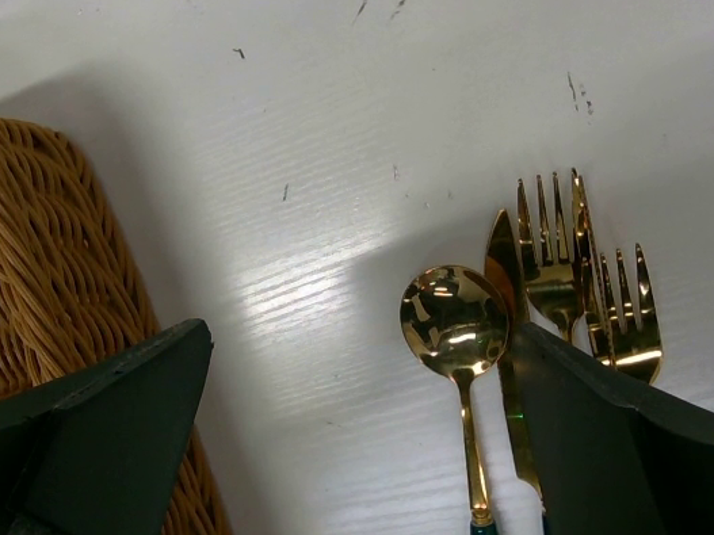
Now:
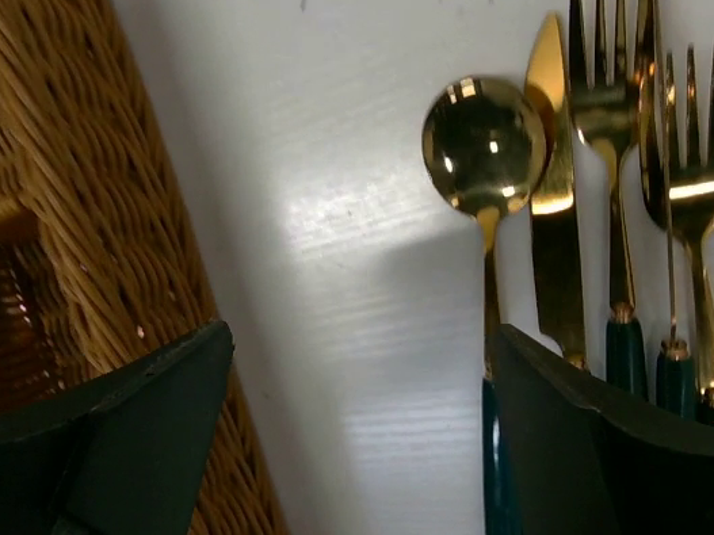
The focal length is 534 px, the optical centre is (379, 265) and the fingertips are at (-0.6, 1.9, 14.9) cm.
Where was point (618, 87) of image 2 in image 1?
[563, 270]
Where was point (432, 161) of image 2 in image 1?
[410, 331]
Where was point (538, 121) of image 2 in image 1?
[500, 299]
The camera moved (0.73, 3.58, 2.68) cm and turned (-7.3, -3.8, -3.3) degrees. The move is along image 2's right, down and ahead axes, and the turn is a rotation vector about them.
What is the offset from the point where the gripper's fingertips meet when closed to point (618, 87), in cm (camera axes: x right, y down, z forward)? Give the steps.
Same point in image 1: (563, 270)
Lens distortion: small
Without the rotation = (563, 270) rotated by (7.3, 3.8, 3.3) degrees = (606, 213)
Shift in y = 213 - 87 = 126 px
Pixels from centre = 213 - 265 = -52 px
Depth = (focal length * move down - pixels from centre * move ahead) / shift = (534 * 3.58 - (-52) * 2.68) / 126 = (1911.72 - (-139.36)) / 126 = 2051.08 / 126 = 16.3 cm
Right of the camera = (x - centre x) * depth / focal length = (618 - 379) * 16.3 / 534 = 7.3 cm
Down from the camera = (y - centre y) * depth / focal length = (87 - 265) * 16.3 / 534 = -5.4 cm
Offset = (right, down, depth) - fingertips = (7.3, -5.4, 16.3) - (-0.6, 1.9, 14.9) = (7.9, -7.3, 1.4) cm
Between the fingers? no
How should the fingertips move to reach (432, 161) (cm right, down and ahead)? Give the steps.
Same point in image 1: (410, 331)
Lens distortion: small
Without the rotation = (410, 331) rotated by (7.3, 3.8, 3.3) degrees = (443, 266)
Shift in y = 266 - 161 = 105 px
Pixels from centre = 266 - 265 = 1 px
Depth = (focal length * move down - pixels from centre * move ahead) / shift = (534 * 3.58 - 1 * 2.68) / 105 = (1911.72 - 2.68) / 105 = 1909.04 / 105 = 18.2 cm
Right of the camera = (x - centre x) * depth / focal length = (432 - 379) * 18.2 / 534 = 1.8 cm
Down from the camera = (y - centre y) * depth / focal length = (161 - 265) * 18.2 / 534 = -3.5 cm
Offset = (right, down, depth) - fingertips = (1.8, -3.5, 18.2) - (-0.6, 1.9, 14.9) = (2.4, -5.4, 3.3) cm
Between the fingers? no
